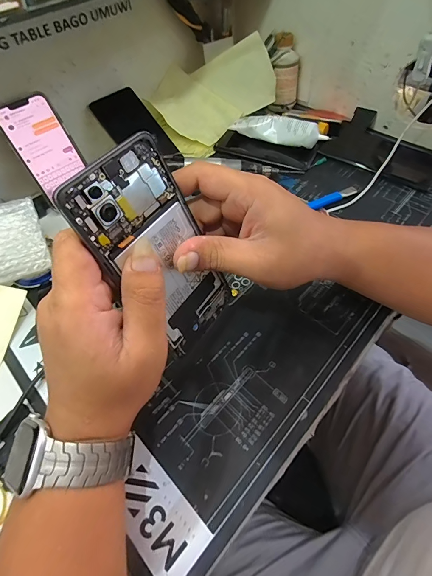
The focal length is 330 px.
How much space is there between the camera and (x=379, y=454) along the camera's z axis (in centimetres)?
51.6

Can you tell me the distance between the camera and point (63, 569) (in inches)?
7.95

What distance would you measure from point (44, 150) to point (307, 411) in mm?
445

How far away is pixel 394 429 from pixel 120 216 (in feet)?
1.689

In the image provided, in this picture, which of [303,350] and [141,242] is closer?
[141,242]

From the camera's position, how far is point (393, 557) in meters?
0.369

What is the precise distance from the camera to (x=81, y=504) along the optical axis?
0.214 metres

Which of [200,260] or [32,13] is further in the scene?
[32,13]

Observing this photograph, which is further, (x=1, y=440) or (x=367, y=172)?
(x=367, y=172)

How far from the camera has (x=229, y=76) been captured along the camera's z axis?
511mm

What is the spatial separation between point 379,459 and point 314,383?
0.287 meters

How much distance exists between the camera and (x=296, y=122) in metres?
0.476

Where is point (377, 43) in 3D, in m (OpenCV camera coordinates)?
(0.232, -0.352, 0.429)

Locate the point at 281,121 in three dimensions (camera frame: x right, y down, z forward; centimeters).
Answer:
(10.1, -26.0, 48.3)

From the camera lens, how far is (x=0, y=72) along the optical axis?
1.229ft

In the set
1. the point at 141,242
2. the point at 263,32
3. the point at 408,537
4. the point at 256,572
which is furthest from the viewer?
the point at 263,32

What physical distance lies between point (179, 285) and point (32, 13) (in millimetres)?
279

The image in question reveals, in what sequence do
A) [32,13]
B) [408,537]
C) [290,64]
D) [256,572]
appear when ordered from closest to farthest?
[32,13] < [408,537] < [256,572] < [290,64]

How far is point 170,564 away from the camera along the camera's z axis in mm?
263

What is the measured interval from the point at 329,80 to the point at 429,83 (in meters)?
0.562

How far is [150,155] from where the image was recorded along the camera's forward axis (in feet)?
0.685

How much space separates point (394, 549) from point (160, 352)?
0.346 metres

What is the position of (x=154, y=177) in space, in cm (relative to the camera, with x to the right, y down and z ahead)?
(-4.1, -7.5, 21.5)
